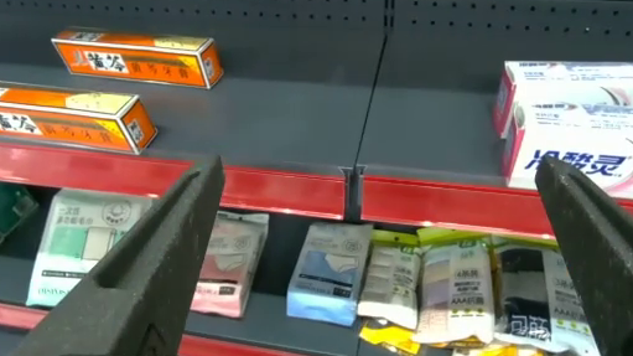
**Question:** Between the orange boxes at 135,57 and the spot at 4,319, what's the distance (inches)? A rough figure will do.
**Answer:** My estimate is 24in.

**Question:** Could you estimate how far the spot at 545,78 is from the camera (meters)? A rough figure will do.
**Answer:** About 0.33m from the camera.

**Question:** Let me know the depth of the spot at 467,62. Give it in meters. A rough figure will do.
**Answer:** 0.48m from the camera.

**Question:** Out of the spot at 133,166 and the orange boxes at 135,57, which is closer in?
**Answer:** It's the spot at 133,166.

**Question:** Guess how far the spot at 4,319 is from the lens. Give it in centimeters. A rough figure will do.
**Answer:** Roughly 76cm.

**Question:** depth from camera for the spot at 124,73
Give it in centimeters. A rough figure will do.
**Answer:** I'd say 50cm.

